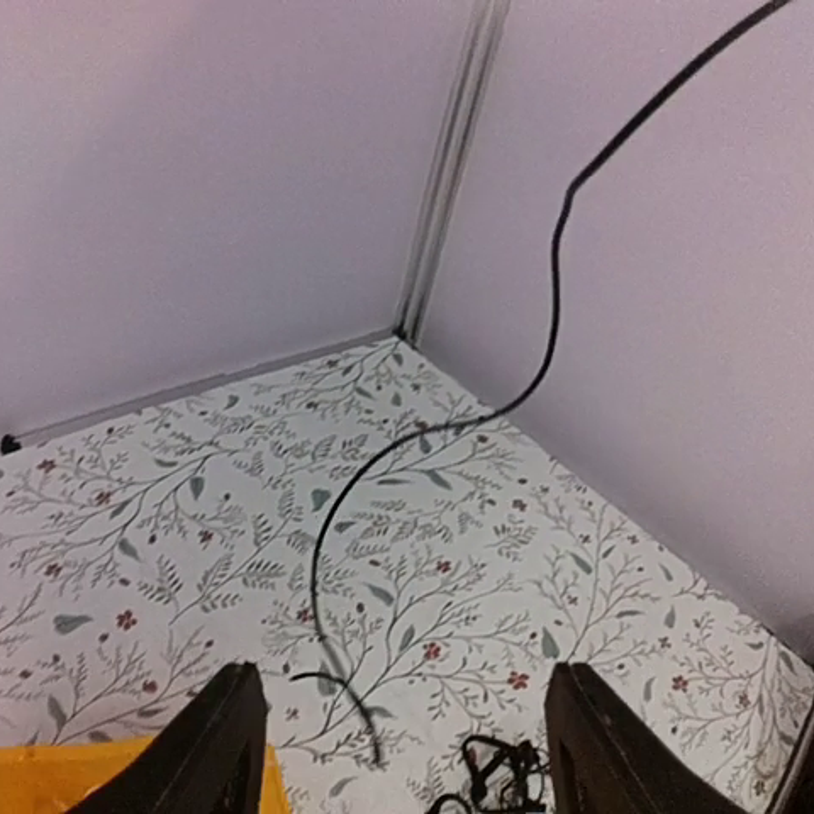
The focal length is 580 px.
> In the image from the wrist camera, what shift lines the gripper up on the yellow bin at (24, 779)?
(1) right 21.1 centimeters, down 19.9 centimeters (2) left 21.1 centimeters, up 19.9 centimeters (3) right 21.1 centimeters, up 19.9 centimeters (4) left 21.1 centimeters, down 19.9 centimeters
(4) left 21.1 centimeters, down 19.9 centimeters
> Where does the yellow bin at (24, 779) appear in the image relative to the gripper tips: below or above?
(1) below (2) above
(1) below
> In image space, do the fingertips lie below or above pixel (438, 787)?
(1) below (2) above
(2) above
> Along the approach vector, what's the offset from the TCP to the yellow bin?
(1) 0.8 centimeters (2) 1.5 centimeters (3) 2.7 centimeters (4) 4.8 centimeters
(4) 4.8 centimeters
